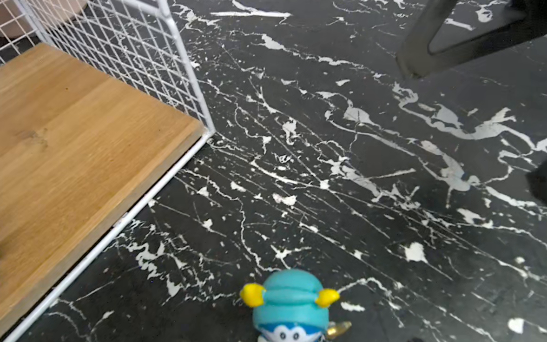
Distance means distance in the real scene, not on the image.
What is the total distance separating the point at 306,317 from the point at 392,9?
0.286 metres

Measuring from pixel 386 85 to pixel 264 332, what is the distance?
0.187 metres

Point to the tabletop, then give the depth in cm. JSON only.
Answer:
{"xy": [343, 124], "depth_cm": 21.5}

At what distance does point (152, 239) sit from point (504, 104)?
24.5 centimetres

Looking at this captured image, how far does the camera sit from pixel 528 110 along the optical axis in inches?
7.98

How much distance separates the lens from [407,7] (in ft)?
0.967

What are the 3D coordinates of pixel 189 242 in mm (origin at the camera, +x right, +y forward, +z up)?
(-45, 175, -37)

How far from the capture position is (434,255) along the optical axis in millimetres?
154

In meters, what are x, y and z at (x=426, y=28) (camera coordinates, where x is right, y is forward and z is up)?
(0.066, 0.131, 0.058)

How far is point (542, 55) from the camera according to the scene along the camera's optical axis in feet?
0.774

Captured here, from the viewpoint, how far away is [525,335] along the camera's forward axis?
129 mm

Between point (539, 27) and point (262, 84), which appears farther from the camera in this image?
point (262, 84)

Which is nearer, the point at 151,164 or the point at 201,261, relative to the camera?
the point at 201,261

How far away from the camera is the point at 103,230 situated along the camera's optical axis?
17.8 centimetres

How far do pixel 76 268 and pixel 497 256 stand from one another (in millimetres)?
218

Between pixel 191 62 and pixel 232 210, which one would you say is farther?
pixel 191 62

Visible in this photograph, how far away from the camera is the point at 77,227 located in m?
0.174

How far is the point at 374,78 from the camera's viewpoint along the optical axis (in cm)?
23.9
